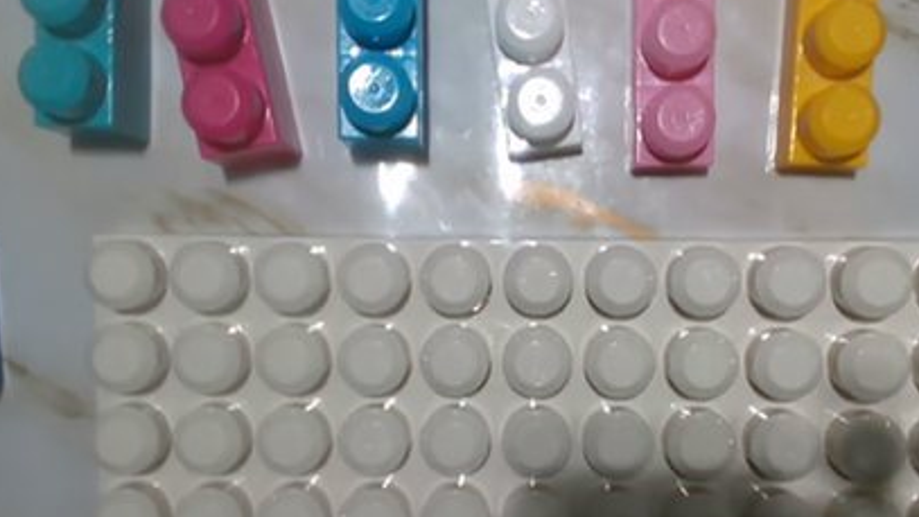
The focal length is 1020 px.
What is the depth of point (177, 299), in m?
0.40
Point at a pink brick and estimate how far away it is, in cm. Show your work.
Position in the image: (674, 84)
Opposite edges: (635, 50), (714, 50)
Span in pixels = 714 - 635 = 79 px
Physical span ≈ 3.0 cm
Distance from the camera = focal length · physical span / span in pixels = 1020 · 3.0 / 79 = 38.7 cm
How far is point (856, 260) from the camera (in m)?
0.39
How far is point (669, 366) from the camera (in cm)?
39.4
